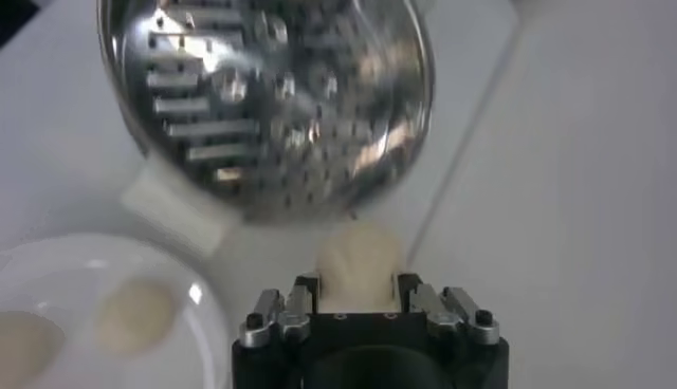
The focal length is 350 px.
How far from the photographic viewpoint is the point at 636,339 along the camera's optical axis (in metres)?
0.843

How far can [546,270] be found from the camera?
735 mm

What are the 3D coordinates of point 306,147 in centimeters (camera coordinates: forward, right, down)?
(37.4, -3.7, -5.7)

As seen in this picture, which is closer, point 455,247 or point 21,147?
point 21,147

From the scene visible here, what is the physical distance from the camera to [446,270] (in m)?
0.628

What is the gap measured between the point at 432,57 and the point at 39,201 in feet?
1.521

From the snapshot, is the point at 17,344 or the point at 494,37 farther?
the point at 494,37

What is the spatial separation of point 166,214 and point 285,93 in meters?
0.222

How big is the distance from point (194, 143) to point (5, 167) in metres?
0.235

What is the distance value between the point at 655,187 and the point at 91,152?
124.0cm

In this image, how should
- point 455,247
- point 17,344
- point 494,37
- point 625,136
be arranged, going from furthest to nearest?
point 625,136, point 494,37, point 455,247, point 17,344

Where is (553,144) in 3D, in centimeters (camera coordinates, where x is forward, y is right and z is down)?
(77.5, 47.6, -12.7)

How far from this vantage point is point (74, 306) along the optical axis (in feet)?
1.285

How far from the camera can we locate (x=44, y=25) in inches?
15.84

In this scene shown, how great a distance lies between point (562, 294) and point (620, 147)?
42.2 centimetres

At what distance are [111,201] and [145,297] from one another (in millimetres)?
123

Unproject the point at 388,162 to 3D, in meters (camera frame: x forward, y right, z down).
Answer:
(0.366, 0.050, -0.041)

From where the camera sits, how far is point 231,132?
344 mm

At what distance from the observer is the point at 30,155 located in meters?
0.387

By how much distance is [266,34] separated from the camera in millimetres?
362

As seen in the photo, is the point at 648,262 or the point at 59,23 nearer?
the point at 59,23

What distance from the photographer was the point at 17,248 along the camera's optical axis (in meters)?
0.358

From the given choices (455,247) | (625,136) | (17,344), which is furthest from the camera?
(625,136)
